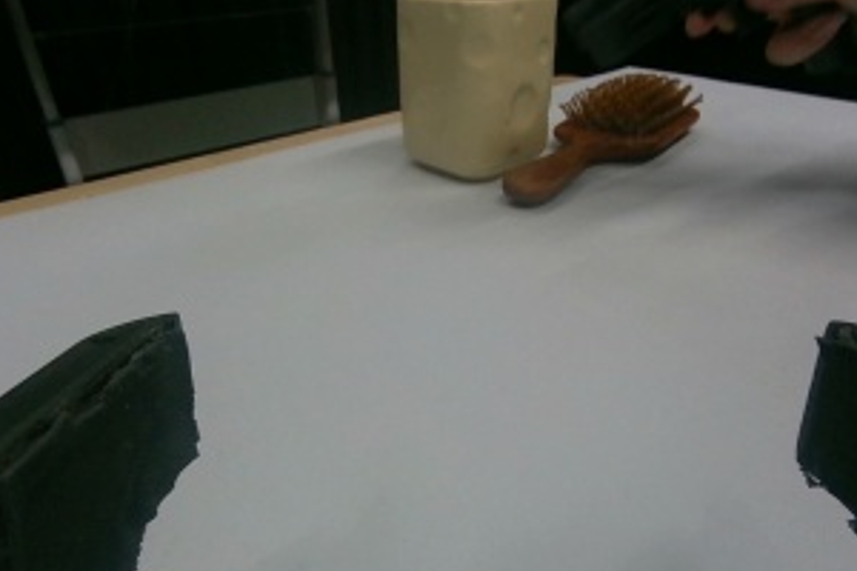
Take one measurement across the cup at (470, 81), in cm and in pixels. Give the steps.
Physical span ≈ 9.8 cm
Opposite edges: (401, 81), (549, 81)
Span in pixels = 549 - 401 = 148 px
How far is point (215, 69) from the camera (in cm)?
168.7
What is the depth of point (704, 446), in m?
0.205
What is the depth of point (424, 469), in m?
0.200
